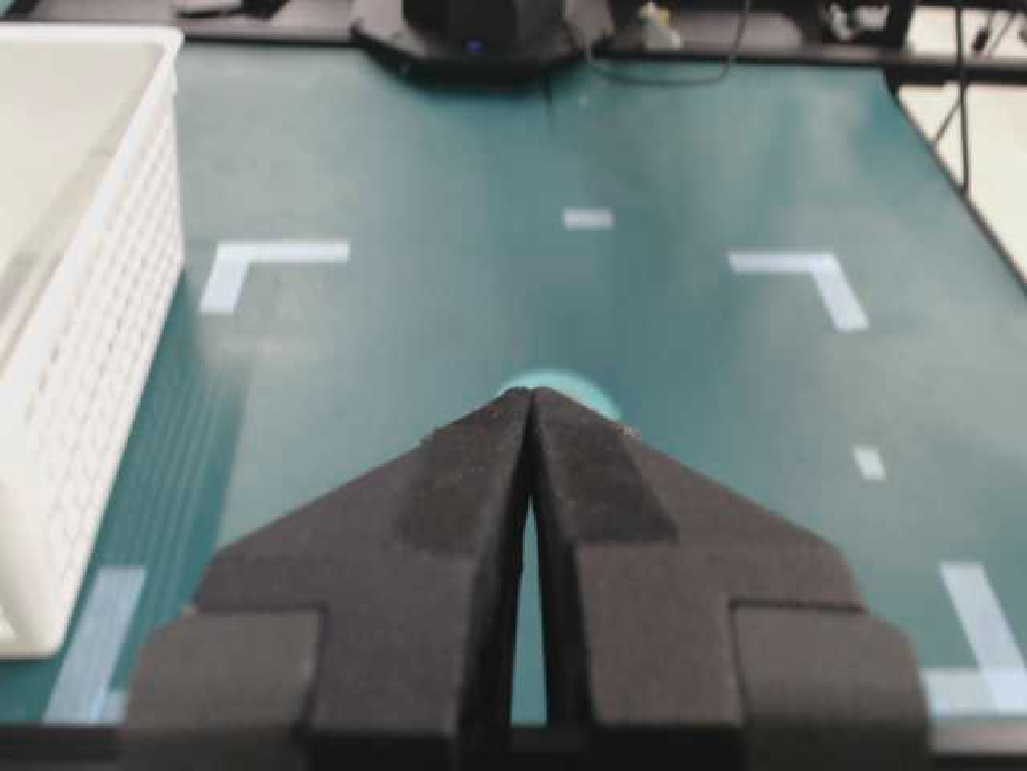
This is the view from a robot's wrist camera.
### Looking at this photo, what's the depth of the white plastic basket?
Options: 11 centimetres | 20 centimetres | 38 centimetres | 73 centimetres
38 centimetres

